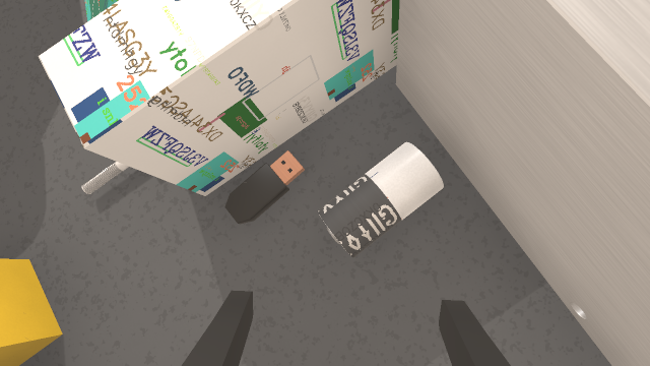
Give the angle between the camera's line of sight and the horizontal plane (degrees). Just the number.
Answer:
75
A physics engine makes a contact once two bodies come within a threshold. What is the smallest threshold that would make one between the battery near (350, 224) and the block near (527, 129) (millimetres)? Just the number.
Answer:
14
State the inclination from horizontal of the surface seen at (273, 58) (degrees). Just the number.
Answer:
90
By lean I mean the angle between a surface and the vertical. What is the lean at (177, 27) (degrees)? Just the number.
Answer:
90
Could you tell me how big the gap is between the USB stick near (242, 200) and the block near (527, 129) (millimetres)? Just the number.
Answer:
61
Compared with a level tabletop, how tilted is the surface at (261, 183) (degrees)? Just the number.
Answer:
0
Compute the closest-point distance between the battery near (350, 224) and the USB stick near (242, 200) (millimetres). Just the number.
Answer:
21
